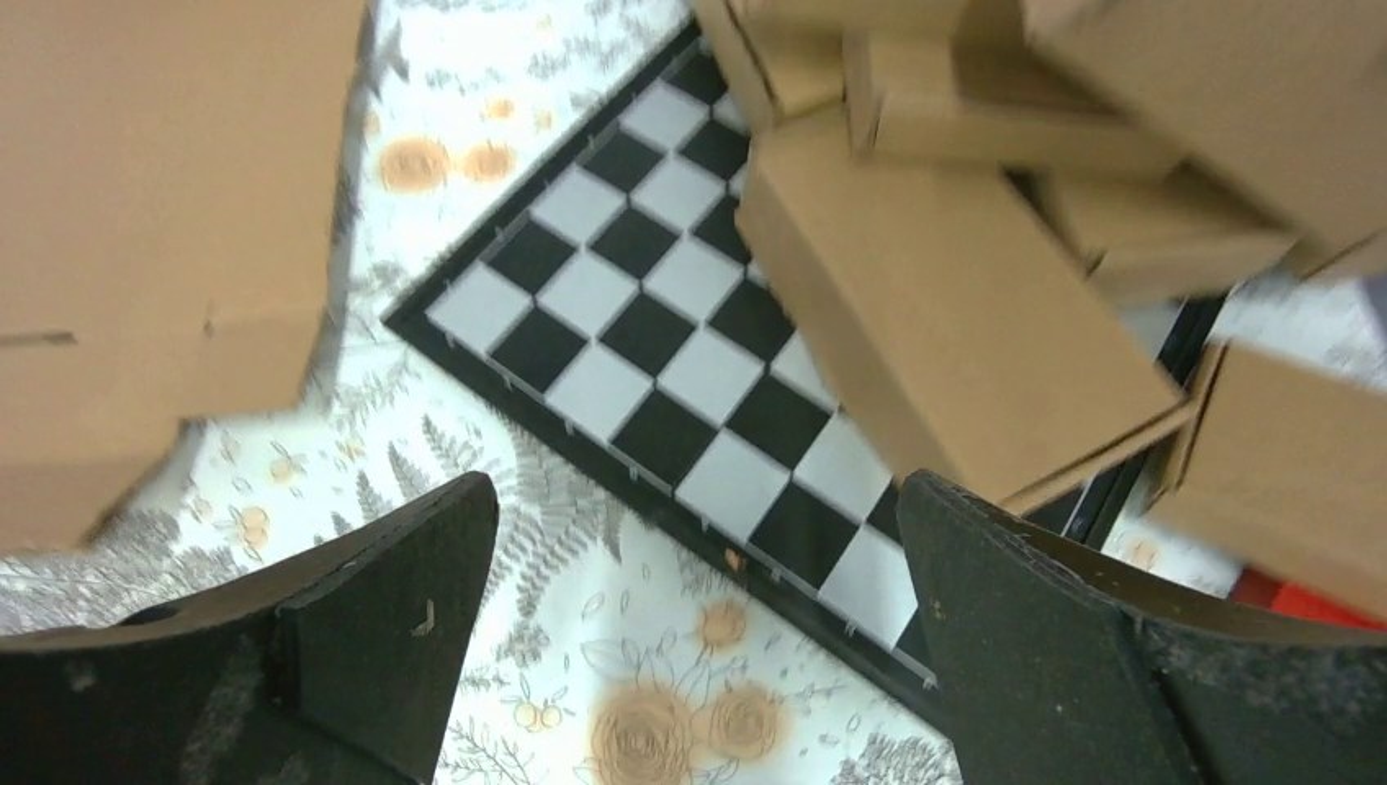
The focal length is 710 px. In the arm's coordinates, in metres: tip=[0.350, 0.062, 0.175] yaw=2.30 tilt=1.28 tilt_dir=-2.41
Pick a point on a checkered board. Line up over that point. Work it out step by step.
Checkered board: at (695, 488)
Spot straight below the gripper: (698, 598)
Error right in the image ≈ -0.001 m
Error up in the image ≈ 0.042 m
Image right, in the arm's axes = (cos(yaw), sin(yaw)) = (cos(2.30), sin(2.30)) = (-0.666, 0.746)
Image up, in the arm's axes = (-sin(yaw), cos(yaw)) = (-0.746, -0.666)
Move = error right * image right + error up * image up = -0.001 * (-0.666, 0.746) + 0.042 * (-0.746, -0.666) = (-0.031, -0.029) m
Target = tip + move = (0.350, 0.062) + (-0.031, -0.029) = (0.319, 0.033) m
Distance to move = sqrt((-0.031)^2 + (-0.029)^2) = 0.042 m
Lined up to begin with (within 0.02 m)? 0.042 >= 0.02, so no
